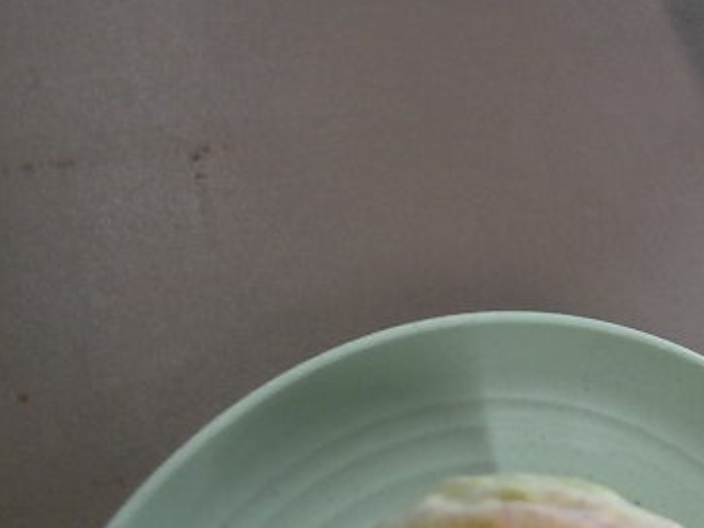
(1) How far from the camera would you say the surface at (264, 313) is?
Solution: 23.0cm.
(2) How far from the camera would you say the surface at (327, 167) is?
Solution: 25.0cm.
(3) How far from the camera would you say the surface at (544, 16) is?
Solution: 28.9cm.
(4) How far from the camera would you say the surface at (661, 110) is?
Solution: 28.4cm.
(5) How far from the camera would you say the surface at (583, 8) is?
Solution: 29.4cm.
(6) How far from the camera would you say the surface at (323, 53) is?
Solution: 26.4cm.
